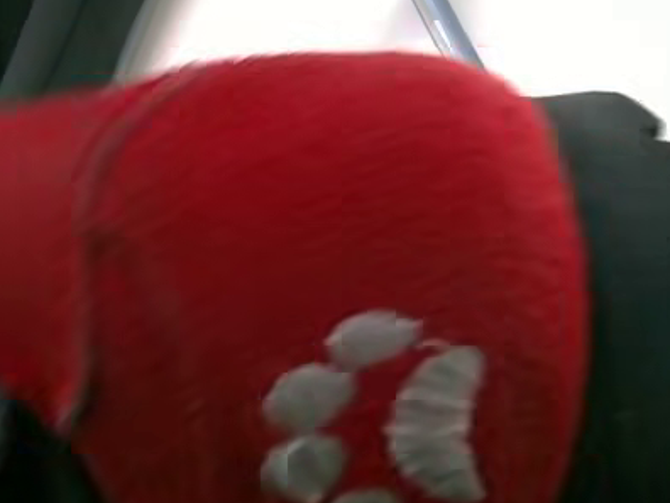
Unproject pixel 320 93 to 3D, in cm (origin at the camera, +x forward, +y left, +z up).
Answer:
(6.3, 0.2, 1.5)

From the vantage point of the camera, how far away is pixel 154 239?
0.196ft

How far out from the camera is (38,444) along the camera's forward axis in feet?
0.225

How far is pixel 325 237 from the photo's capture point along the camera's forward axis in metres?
0.061

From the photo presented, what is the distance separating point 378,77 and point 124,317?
0.109 feet

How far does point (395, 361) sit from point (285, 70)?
0.030m

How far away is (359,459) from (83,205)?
3.5cm

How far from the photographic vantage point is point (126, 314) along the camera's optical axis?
0.060 metres

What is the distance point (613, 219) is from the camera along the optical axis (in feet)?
0.211

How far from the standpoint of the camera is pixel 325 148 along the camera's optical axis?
6.1cm

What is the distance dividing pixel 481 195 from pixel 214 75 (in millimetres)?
28

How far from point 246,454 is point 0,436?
0.026m

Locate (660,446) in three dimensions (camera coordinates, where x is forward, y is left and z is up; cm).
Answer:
(6.7, -3.1, -1.9)

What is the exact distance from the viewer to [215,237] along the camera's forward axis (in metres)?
0.060

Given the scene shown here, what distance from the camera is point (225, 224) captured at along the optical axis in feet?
0.198

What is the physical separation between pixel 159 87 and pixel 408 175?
0.084 feet

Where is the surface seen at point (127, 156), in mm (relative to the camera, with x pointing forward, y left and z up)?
(60, 20, 9)

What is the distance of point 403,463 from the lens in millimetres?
64
